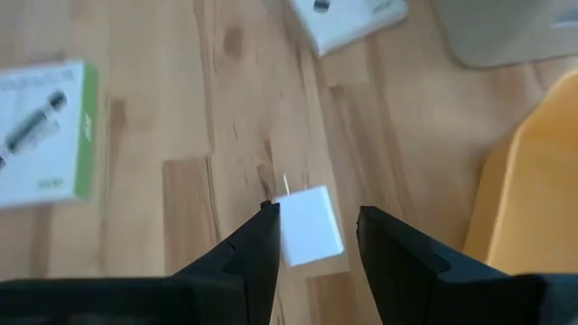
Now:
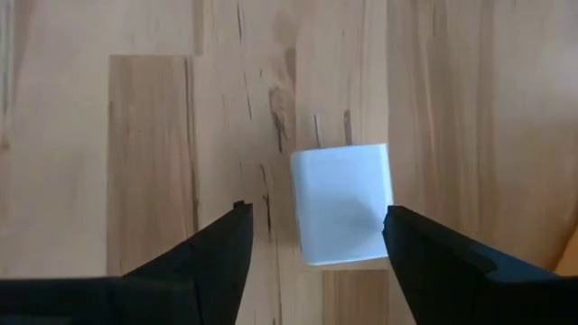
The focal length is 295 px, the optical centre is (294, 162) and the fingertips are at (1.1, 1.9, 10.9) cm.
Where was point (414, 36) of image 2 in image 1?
[341, 122]
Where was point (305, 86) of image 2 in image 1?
[278, 160]
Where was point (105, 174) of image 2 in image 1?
[162, 230]
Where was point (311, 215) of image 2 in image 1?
[290, 234]
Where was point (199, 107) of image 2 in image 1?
[216, 183]
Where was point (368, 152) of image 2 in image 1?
[315, 191]
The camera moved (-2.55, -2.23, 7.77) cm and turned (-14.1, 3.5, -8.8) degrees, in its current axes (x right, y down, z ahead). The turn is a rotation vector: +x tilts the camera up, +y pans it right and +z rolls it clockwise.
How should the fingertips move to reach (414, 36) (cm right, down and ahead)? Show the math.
Same point in image 1: (341, 122)
Lens distortion: small
Corrected for the turn = (341, 122) rotated by (14.1, -3.5, 8.8) degrees = (337, 52)
Disparity in x = 337 − 414 = -77 px
Pixels from centre = 337 − 294 = 43 px
Depth = (focal length × move right − pixels from centre × move ahead) / disparity = (295 × (-2.55) − 43 × 7.77) / (-77) = (-752.25 − 334.11) / (-77) = -1086.36 / (-77) = 14.1 cm
Right of the camera ≈ 5.9 cm
Down from the camera ≈ -6.2 cm
From the fingertips = (right, down, depth) − fingertips = (5.9, -6.2, 14.1) − (1.1, 1.9, 10.9) = (4.8, -8.1, 3.2) cm
If I closed now, would that point be between the fingertips? no
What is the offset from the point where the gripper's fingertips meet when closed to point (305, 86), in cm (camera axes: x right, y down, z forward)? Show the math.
Same point in image 1: (278, 160)
Lens distortion: small
Corrected for the turn = (278, 160) rotated by (14.1, -3.5, 8.8) degrees = (265, 82)
Disparity in x = 265 − 305 = -40 px
Pixels from centre = 265 − 294 = -29 px
Depth = (focal length × move right − pixels from centre × move ahead) / disparity = (295 × (-2.55) − (-29) × 7.77) / (-40) = (-752.25 − (-225.33)) / (-40) = -526.92 / (-40) = 13.2 cm
Right of the camera = (x − centre x) × depth / focal length = (305 − 294) × 13.2 / 295 = 0.5 cm
Down from the camera = (y − centre y) × depth / focal length = (86 − 162) × 13.2 / 295 = -3.4 cm
From the fingertips = (right, down, depth) − fingertips = (0.5, -3.4, 13.2) − (1.1, 1.9, 10.9) = (-0.6, -5.3, 2.3) cm
If I closed now, would that point be between the fingertips? no
